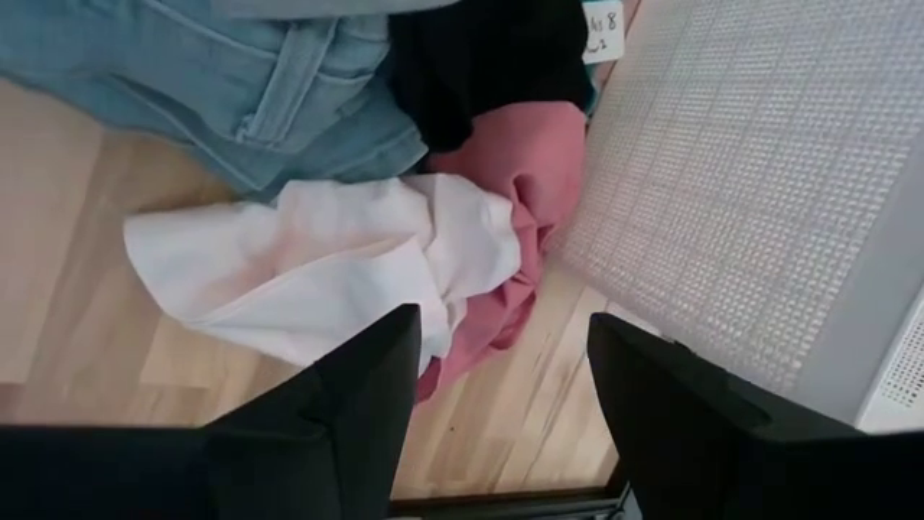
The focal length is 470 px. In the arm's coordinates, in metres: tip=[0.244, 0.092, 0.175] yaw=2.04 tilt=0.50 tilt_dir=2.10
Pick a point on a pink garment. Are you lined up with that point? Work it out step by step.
Pink garment: at (517, 158)
Spot straight below the gripper: (346, 219)
Gap right in the picture ≈ 0.087 m
Gap up in the picture ≈ 0.025 m
Picture right, in the arm's axes = (cos(yaw), sin(yaw)) = (cos(2.04), sin(2.04)) = (-0.452, 0.892)
Picture up, in the arm's axes = (-sin(yaw), cos(yaw)) = (-0.892, -0.452)
Move = gap right * picture right + gap up * picture up = 0.087 * (-0.452, 0.892) + 0.025 * (-0.892, -0.452) = (-0.062, 0.066) m
Goal = tip + move = (0.244, 0.092) + (-0.062, 0.066) = (0.182, 0.158) m
Distance to move = sqrt((-0.062)^2 + 0.066^2) = 0.091 m
Lined up (within 0.02 m)? 0.091 >= 0.02, so no
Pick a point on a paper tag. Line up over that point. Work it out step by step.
Paper tag: at (604, 49)
Spot straight below the gripper: (346, 219)
Gap right in the picture ≈ 0.176 m
Gap up in the picture ≈ 0.084 m
Picture right, in the arm's axes = (cos(yaw), sin(yaw)) = (cos(2.04), sin(2.04)) = (-0.452, 0.892)
Picture up, in the arm's axes = (-sin(yaw), cos(yaw)) = (-0.892, -0.452)
Move = gap right * picture right + gap up * picture up = 0.176 * (-0.452, 0.892) + 0.084 * (-0.892, -0.452) = (-0.154, 0.119) m
Goal = tip + move = (0.244, 0.092) + (-0.154, 0.119) = (0.090, 0.211) m
Distance to move = sqrt((-0.154)^2 + 0.119^2) = 0.195 m
Lined up before moving (within 0.02 m)? 0.195 >= 0.02, so no
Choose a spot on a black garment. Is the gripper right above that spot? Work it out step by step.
Black garment: at (485, 52)
Spot straight below the gripper: (346, 219)
Gap right in the picture ≈ 0.066 m
Gap up in the picture ≈ 0.074 m
Picture right, in the arm's axes = (cos(yaw), sin(yaw)) = (cos(2.04), sin(2.04)) = (-0.452, 0.892)
Picture up, in the arm's axes = (-sin(yaw), cos(yaw)) = (-0.892, -0.452)
Move = gap right * picture right + gap up * picture up = 0.066 * (-0.452, 0.892) + 0.074 * (-0.892, -0.452) = (-0.096, 0.025) m
Goal = tip + move = (0.244, 0.092) + (-0.096, 0.025) = (0.148, 0.117) m
Distance to move = sqrt((-0.096)^2 + 0.025^2) = 0.099 m
Lined up (within 0.02 m)? 0.099 >= 0.02, so no
